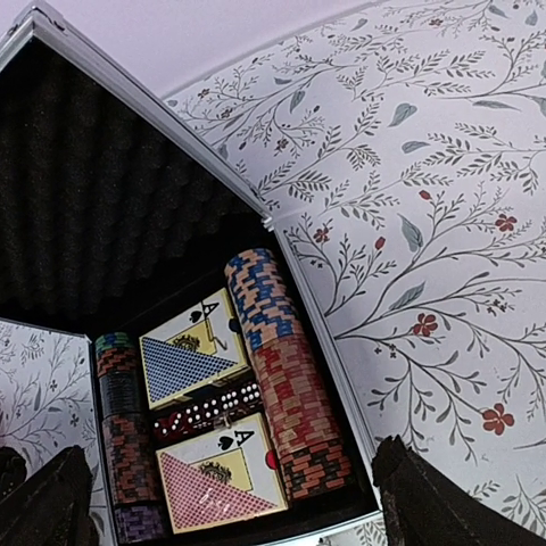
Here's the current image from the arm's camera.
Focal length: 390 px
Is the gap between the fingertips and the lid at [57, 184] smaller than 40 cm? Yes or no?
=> Yes
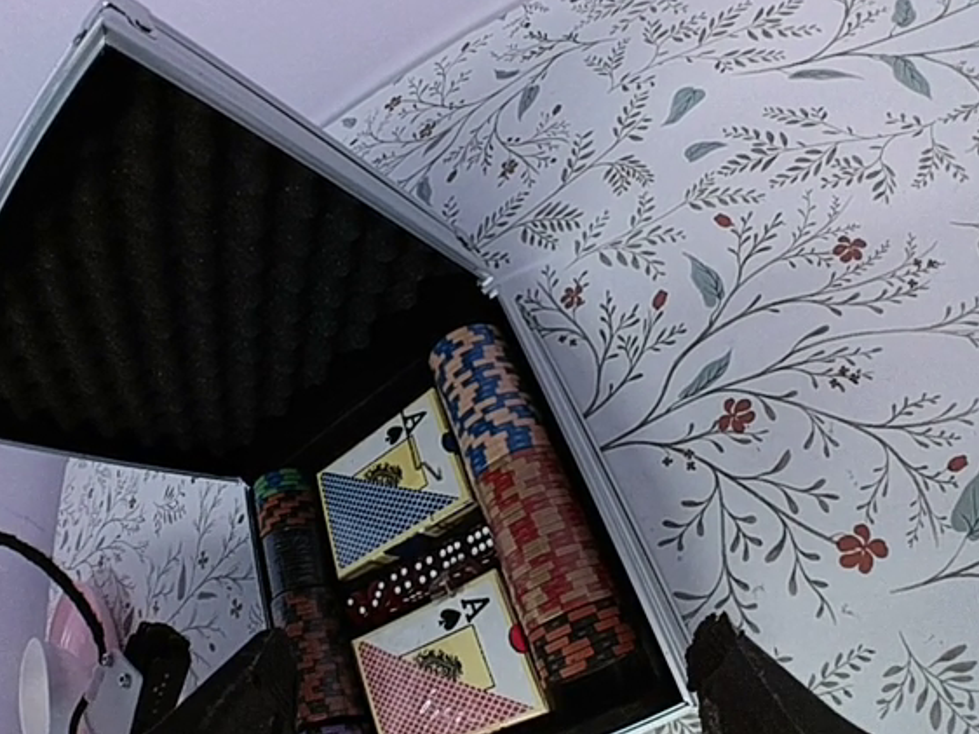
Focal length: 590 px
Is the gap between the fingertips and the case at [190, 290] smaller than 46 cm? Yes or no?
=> Yes
